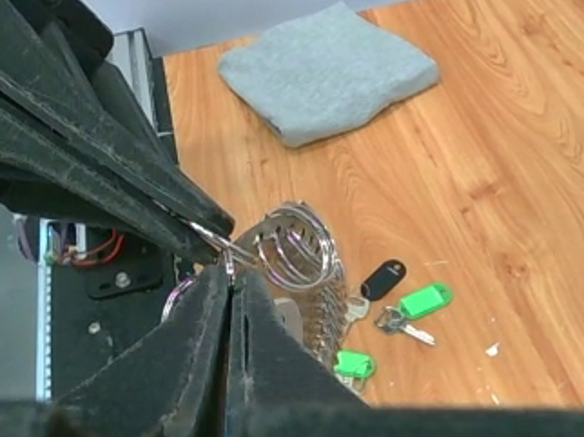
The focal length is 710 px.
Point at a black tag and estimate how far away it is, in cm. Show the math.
Location: (390, 271)
Edges: (366, 297), (400, 263)
Size in the image = sqrt((400 - 366)**2 + (297 - 263)**2) = 48 px
Real size ~ 4.4 cm
Depth = focal length * real size / size in the image = 710 * 4.4 / 48 = 65.1 cm
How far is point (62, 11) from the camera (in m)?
0.195
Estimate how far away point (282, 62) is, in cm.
80.7
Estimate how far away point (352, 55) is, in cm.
79.5
